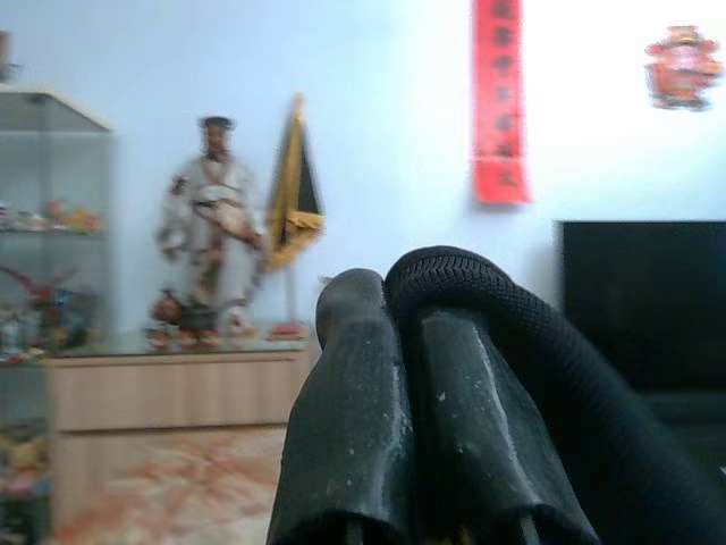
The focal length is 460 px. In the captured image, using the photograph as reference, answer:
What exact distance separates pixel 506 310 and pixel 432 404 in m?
0.025

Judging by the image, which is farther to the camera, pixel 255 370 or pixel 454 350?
pixel 255 370

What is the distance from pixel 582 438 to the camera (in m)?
0.083

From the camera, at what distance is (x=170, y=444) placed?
0.841m

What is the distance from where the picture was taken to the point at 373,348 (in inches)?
2.69

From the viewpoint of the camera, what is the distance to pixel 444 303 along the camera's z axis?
0.274 feet

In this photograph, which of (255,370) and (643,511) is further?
(255,370)

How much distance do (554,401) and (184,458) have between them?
86.0 centimetres

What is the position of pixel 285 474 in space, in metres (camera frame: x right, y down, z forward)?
(-0.011, 0.029, 0.066)

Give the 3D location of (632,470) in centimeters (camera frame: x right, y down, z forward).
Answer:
(4.7, 3.4, 7.8)

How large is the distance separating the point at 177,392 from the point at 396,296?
3.254 feet

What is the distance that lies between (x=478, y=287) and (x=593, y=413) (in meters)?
0.030

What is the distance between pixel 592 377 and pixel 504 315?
0.019 meters

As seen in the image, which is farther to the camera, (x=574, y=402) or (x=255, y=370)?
(x=255, y=370)

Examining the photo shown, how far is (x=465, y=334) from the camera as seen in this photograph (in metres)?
0.075

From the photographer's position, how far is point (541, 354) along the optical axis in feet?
0.265

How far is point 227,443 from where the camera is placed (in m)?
0.842

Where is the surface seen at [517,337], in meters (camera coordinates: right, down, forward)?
(0.028, 0.011, 0.081)

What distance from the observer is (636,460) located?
0.078m

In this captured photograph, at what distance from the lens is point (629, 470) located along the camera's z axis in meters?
0.078
